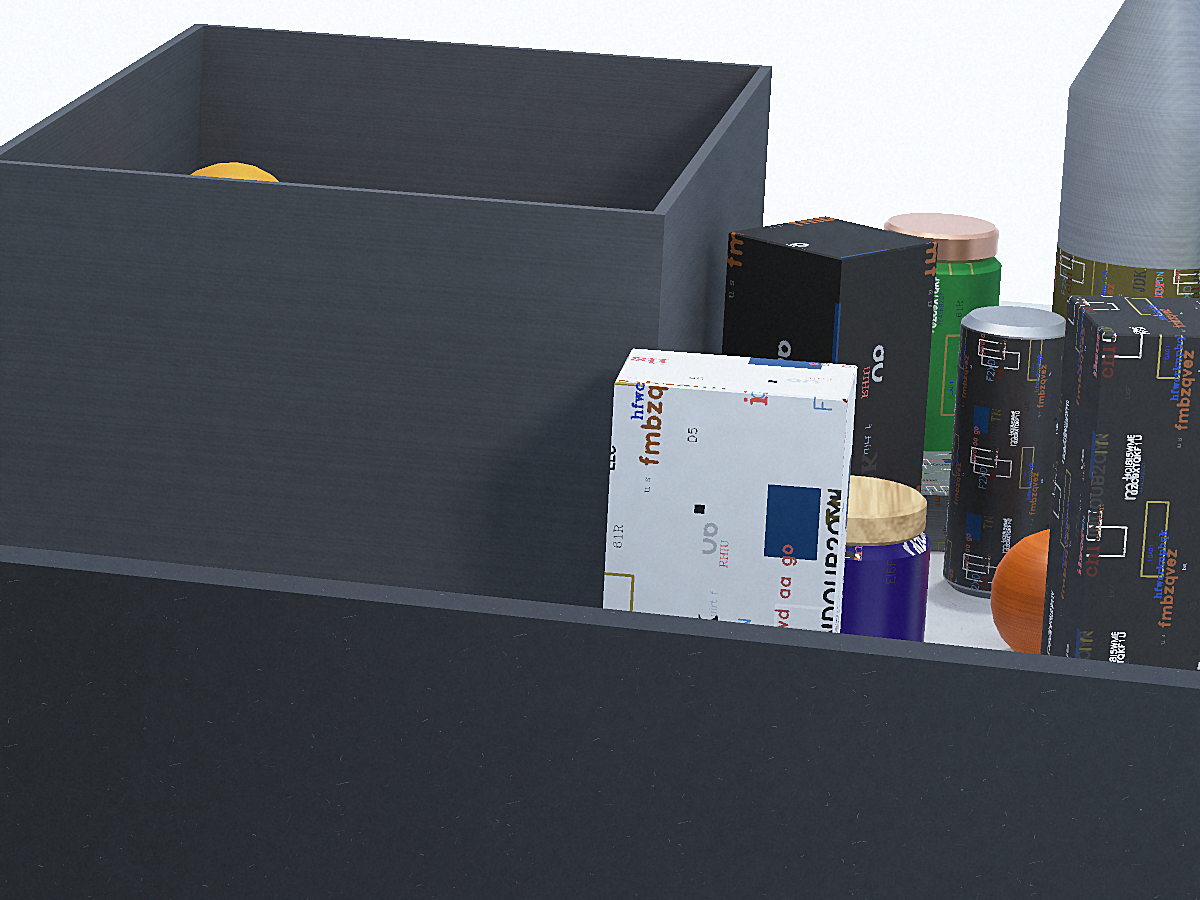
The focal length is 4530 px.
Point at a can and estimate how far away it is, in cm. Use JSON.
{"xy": [1001, 439], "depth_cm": 214.3}
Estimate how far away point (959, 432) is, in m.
2.158
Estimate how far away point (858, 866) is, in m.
1.516
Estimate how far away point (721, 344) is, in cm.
217.4
